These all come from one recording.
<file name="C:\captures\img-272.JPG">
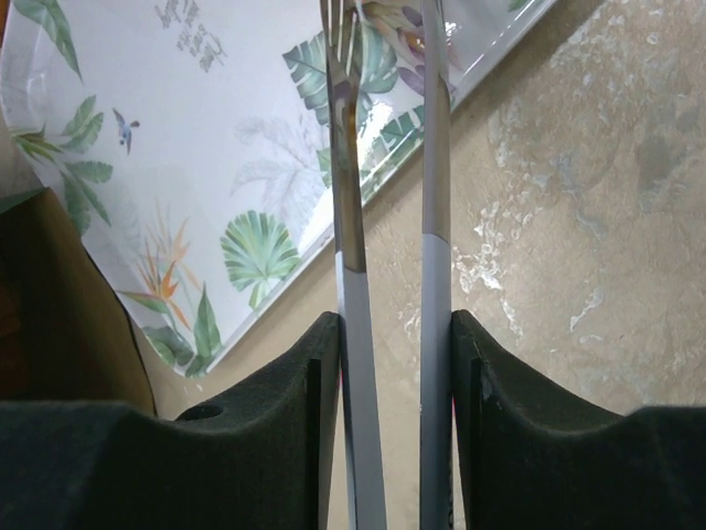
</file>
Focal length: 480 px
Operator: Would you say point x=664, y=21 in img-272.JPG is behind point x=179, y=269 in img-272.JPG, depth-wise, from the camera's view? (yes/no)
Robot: No
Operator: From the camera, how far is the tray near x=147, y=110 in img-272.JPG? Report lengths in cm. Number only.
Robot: 34.6
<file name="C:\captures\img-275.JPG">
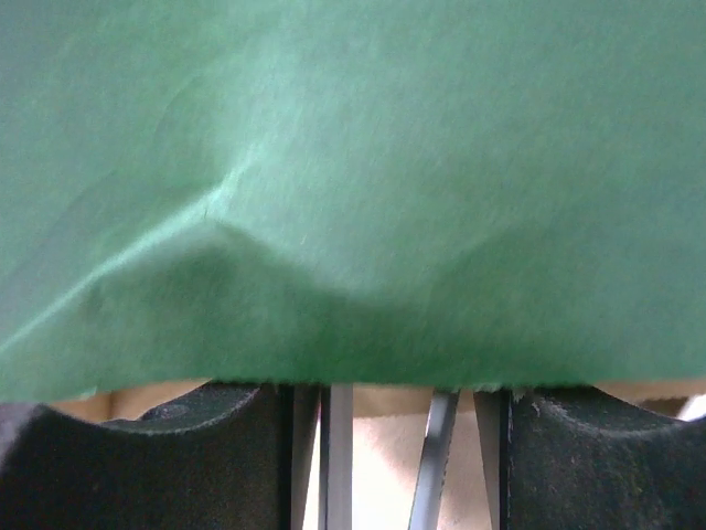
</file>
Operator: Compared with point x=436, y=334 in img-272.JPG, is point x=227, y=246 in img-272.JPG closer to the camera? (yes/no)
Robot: No
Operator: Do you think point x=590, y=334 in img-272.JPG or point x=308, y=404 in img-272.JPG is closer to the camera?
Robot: point x=308, y=404 in img-272.JPG
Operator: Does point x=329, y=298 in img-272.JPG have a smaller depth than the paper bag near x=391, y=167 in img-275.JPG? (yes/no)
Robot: No
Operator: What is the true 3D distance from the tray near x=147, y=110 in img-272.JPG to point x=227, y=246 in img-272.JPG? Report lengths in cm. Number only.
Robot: 11.1
